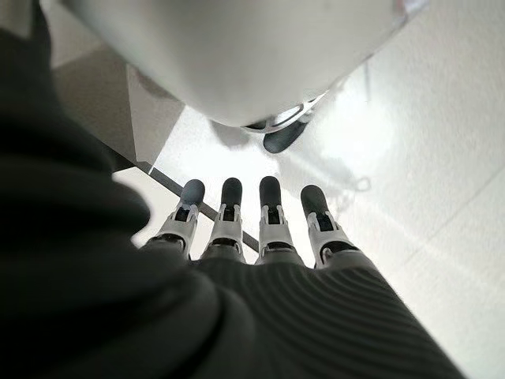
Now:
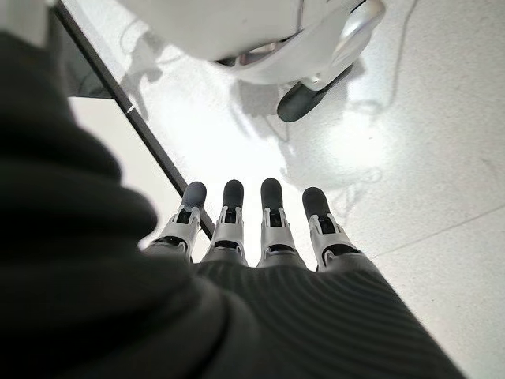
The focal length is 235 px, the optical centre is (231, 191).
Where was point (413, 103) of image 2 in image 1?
[415, 60]
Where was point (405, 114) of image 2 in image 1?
[412, 74]
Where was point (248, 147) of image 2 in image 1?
[271, 165]
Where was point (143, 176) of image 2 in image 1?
hidden
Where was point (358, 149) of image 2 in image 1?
[382, 123]
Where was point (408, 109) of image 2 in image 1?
[413, 68]
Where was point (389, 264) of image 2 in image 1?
[466, 223]
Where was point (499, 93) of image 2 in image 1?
out of view
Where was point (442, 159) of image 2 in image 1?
[468, 99]
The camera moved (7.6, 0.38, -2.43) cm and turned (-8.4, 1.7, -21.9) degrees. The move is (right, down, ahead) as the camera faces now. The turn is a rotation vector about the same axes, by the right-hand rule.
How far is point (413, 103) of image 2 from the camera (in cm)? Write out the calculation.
Same point in image 1: (415, 60)
Lens distortion: small
With the camera's turn undone = (415, 60) rotated by (8.4, -1.7, 21.9) degrees = (460, 100)
Parallax in x = 460 − 413 = 47 px
Pixels from centre = 460 − 231 = 229 px
Depth = (focal length × move right − pixels from centre × move ahead) ÷ parallax = (235 × 7.6 − 229 × (-2.43)) ÷ 47 = (1786 − (-556.47)) ÷ 47 = 2342.47 ÷ 47 = 49.8 cm
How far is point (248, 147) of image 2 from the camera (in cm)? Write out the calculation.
Same point in image 1: (271, 165)
Lens distortion: small
With the camera's turn undone = (271, 165) rotated by (8.4, -1.7, 21.9) degrees = (278, 146)
Parallax in x = 278 − 248 = 30 px
Pixels from centre = 278 − 231 = 47 px
Depth = (focal length × move right − pixels from centre × move ahead) ÷ parallax = (235 × 7.6 − 47 × (-2.43)) ÷ 30 = (1786 − (-114.21)) ÷ 30 = 1900.21 ÷ 30 = 63.3 cm
